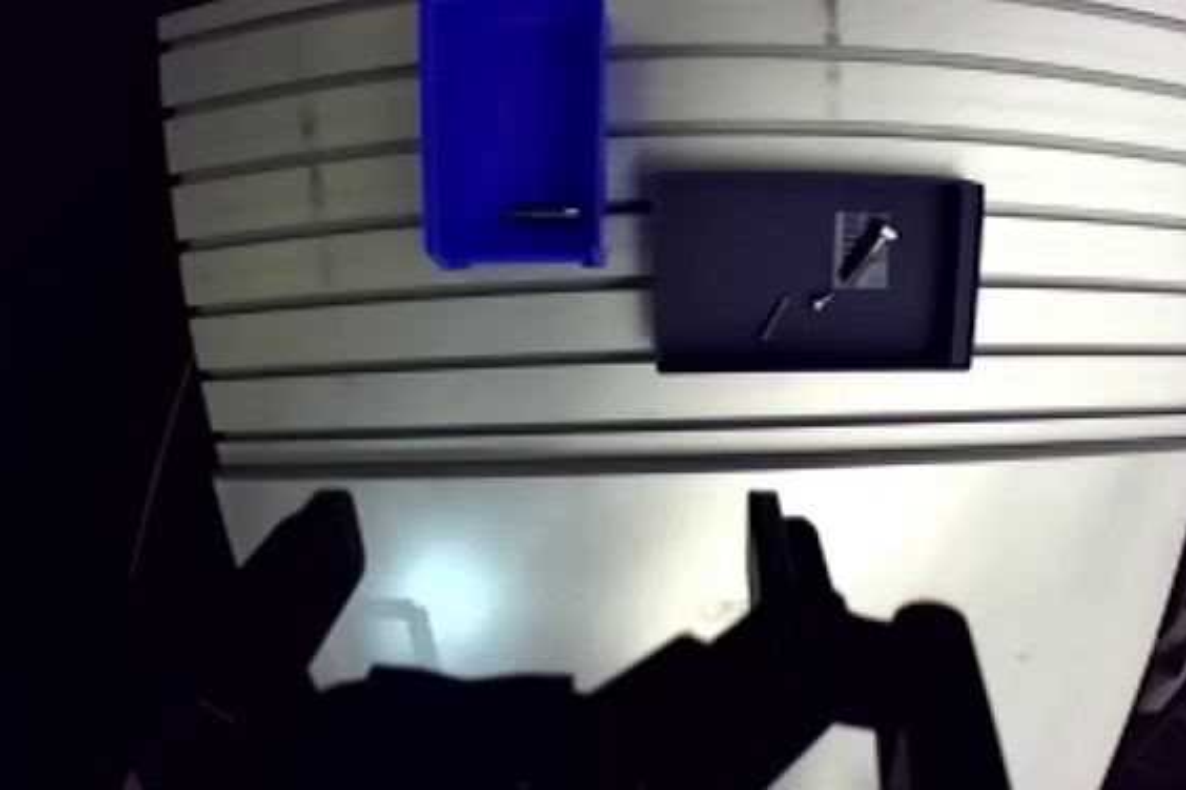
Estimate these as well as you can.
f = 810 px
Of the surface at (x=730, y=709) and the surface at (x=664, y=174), the surface at (x=730, y=709) is higher.
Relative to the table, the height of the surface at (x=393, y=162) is 0.0 cm.
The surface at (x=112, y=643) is 43.0 cm above the table.
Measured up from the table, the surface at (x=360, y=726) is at 44.6 cm.
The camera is 51.9 cm above the table.
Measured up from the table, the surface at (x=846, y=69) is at 0.0 cm.
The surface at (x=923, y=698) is 43.7 cm above the table.
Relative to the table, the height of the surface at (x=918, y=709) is 44.0 cm.
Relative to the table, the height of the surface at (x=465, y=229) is 2.4 cm.
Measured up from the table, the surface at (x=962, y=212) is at 2.6 cm.
